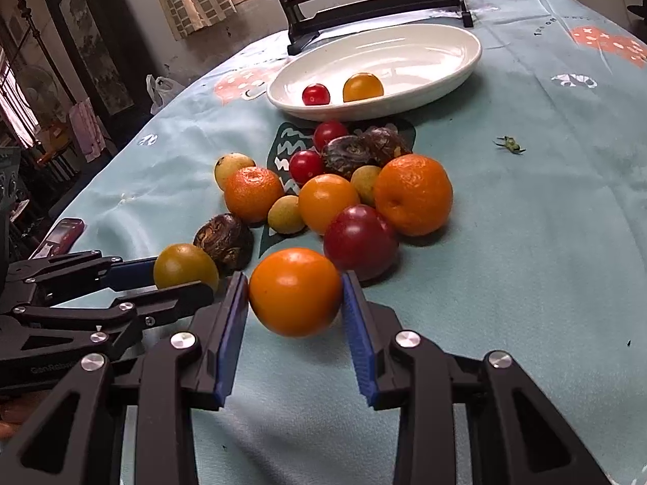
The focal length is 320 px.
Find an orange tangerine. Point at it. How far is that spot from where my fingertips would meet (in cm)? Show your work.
Where the fingertips would meet: at (299, 287), depth: about 12.9 cm
Orange tangerine: at (294, 290), depth: about 10.7 cm
Ahead = object depth - fingertip depth = 10.7 - 12.9 = -2.2 cm
Right of the fingertips: about -0.2 cm
Down from the fingertips: about -0.5 cm
Total distance = sqrt(ahead^2 + right^2 + down^2) = sqrt((-2.2)^2 + (-0.2)^2 + (-0.5)^2) = 2.3 cm
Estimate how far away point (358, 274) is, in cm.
15.1
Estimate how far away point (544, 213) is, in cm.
13.9
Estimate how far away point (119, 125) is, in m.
1.714
